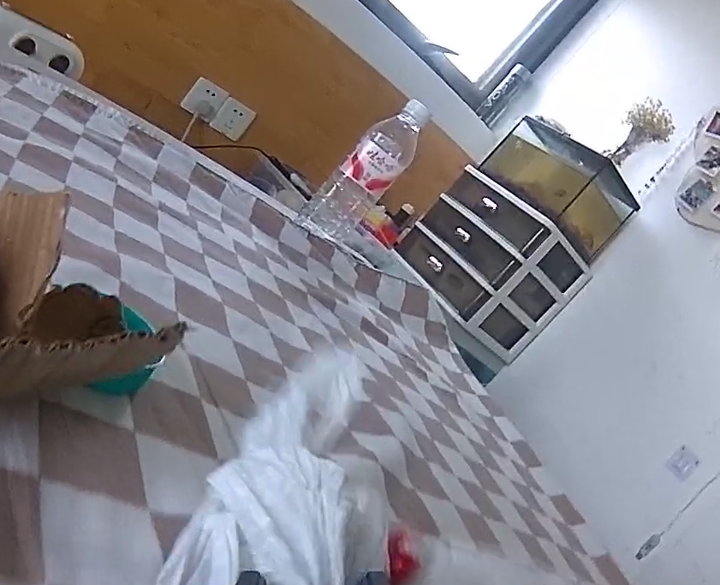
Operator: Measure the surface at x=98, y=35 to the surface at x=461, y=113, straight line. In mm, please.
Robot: 958 mm.
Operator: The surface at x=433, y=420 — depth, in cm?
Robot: 50.7 cm.
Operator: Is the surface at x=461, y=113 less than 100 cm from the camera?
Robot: Nope.
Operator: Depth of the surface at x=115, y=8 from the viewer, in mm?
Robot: 1204 mm.
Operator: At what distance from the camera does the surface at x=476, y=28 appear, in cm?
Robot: 170.7 cm.
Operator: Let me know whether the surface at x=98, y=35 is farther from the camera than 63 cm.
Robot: Yep.
